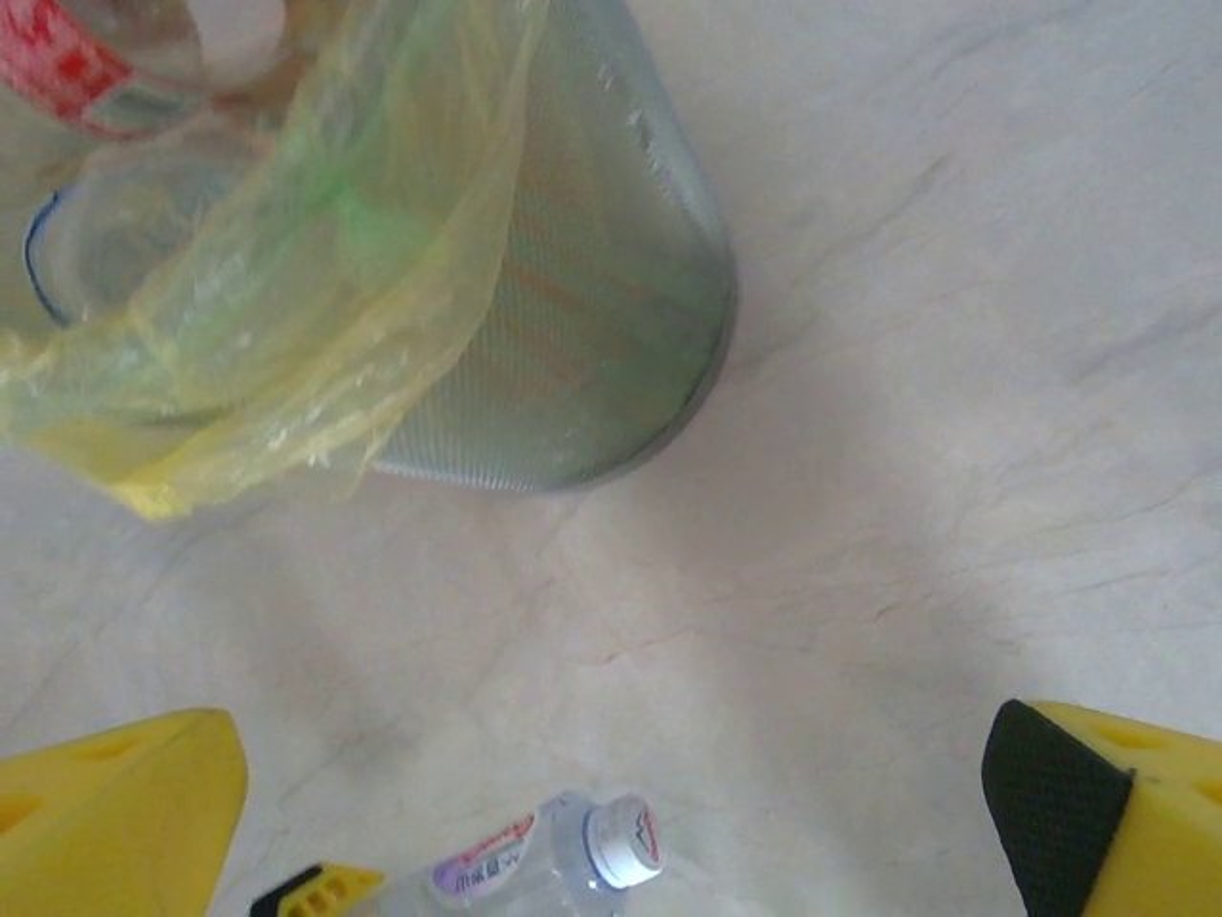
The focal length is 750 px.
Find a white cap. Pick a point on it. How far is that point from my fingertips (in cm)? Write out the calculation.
Where the fingertips would meet: at (614, 744), depth ≈ 9.3 cm
White cap: at (621, 830), depth ≈ 30.2 cm
Forward = object depth − fingertip depth = 30.2 − 9.3 = 20.9 cm
Right of the fingertips ≈ 0.6 cm
Down from the fingertips ≈ 11.4 cm
Total distance = √(forward² + right² + down²) = √(20.9² + 0.6² + 11.4²) = 23.8 cm
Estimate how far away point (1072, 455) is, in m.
0.321
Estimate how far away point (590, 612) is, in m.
0.402
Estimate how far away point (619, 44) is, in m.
0.233
